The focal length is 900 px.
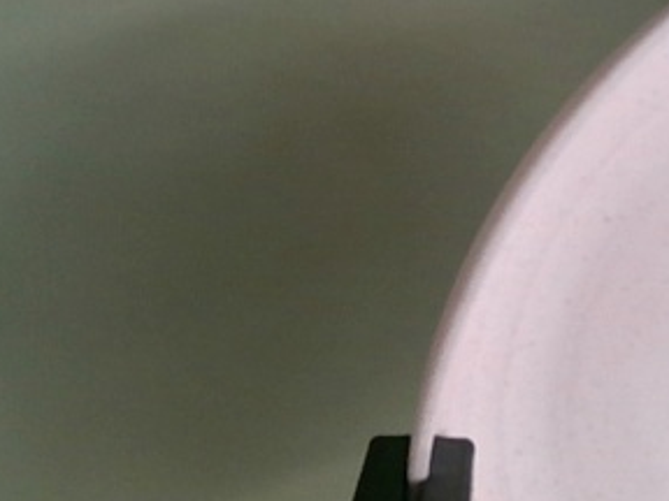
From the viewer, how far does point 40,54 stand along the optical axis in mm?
327

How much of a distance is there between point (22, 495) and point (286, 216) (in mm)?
160

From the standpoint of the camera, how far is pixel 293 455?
419 millimetres

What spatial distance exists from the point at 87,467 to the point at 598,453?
27.1cm

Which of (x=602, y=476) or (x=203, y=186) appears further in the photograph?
(x=203, y=186)

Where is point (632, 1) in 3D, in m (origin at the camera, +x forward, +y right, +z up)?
(0.354, 0.123, 0.103)

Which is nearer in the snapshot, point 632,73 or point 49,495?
point 632,73

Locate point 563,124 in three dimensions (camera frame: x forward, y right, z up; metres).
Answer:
(0.136, 0.036, 0.020)

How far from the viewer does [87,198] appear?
0.352 m

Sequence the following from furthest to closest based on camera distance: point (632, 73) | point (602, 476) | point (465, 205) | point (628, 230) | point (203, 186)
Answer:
point (465, 205) > point (203, 186) > point (602, 476) > point (628, 230) > point (632, 73)

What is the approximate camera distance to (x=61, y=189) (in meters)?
0.349

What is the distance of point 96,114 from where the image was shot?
0.339 metres

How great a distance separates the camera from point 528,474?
0.585 feet

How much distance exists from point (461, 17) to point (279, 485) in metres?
0.225

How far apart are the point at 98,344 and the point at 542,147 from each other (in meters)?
0.277

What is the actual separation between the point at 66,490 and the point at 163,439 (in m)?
0.044

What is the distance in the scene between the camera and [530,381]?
170 millimetres

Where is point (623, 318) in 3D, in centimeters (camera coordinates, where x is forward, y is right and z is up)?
(17.3, 5.7, -1.4)

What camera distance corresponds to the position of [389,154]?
36.5 cm

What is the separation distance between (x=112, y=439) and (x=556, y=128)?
30.5 cm

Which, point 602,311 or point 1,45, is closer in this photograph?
point 602,311

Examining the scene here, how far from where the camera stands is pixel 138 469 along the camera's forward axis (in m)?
0.406

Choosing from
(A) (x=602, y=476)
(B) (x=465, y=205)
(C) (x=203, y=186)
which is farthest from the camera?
(B) (x=465, y=205)
